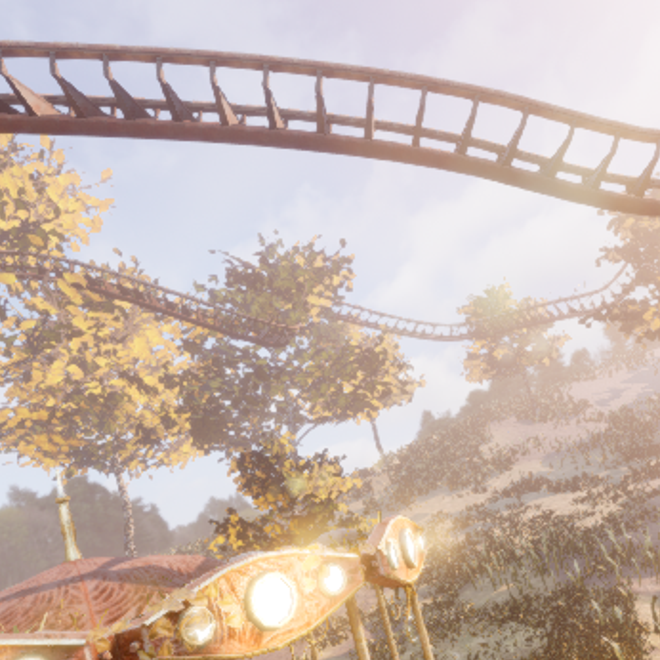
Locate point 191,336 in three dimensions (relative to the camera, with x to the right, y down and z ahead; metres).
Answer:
(-9.10, 0.74, 43.01)

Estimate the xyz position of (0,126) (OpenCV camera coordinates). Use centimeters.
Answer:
(-612, -369, 1316)

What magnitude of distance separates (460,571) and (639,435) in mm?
19114

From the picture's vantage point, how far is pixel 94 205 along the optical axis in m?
51.9

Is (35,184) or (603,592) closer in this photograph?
(603,592)

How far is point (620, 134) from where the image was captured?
11159 millimetres

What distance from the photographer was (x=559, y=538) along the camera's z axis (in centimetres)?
2411

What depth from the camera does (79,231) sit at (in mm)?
47312

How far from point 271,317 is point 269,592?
35666 mm

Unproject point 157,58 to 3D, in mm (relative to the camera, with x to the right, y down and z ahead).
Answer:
(-2866, -4547, 11806)

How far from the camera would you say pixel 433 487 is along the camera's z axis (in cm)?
4293

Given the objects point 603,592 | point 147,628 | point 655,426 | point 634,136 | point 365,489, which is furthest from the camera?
point 365,489

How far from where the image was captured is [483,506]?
34.6 meters

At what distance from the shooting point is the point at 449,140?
1350cm

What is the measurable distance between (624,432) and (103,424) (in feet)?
111

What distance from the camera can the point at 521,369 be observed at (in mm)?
52755

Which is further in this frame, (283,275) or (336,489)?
(283,275)

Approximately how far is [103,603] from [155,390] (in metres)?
39.7

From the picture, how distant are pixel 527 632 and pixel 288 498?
8.94m

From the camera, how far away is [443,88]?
11.4 metres

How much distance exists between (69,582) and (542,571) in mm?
18486

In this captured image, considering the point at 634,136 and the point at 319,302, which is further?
the point at 319,302

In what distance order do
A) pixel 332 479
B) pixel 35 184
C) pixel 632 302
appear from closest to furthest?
pixel 332 479
pixel 632 302
pixel 35 184
